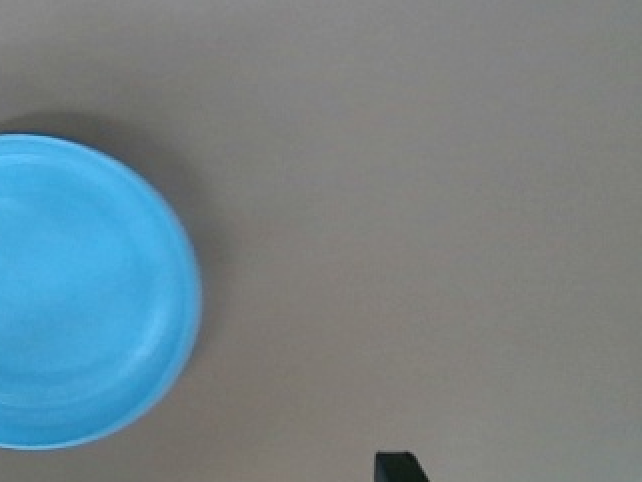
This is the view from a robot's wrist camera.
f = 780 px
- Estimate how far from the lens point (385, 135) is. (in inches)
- 18.2 in
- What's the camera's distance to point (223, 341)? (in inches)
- 19.2 in
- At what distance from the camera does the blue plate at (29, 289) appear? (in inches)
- 17.6 in
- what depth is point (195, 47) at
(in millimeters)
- 423 mm
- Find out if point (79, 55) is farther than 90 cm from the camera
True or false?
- false
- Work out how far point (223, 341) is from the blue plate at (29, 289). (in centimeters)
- 12.4 cm
